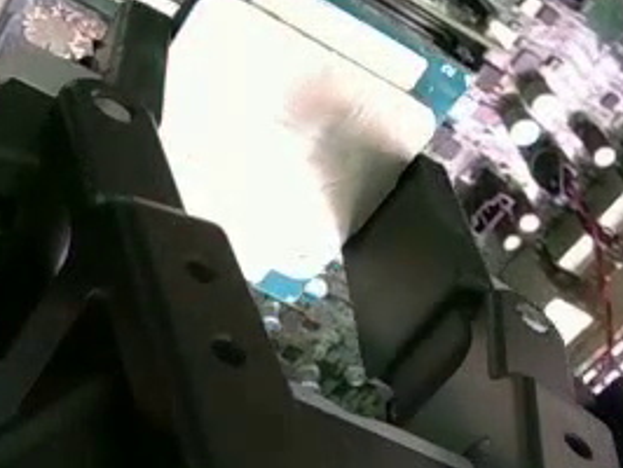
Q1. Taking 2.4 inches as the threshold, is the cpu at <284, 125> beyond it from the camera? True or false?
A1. True.

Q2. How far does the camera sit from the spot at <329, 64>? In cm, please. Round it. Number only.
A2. 14

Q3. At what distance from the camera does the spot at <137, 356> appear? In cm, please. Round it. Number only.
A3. 8

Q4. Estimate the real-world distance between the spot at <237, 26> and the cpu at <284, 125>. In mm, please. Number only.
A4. 18

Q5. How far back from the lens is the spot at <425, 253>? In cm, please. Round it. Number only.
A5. 14

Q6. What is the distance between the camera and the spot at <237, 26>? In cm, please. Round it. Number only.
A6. 13

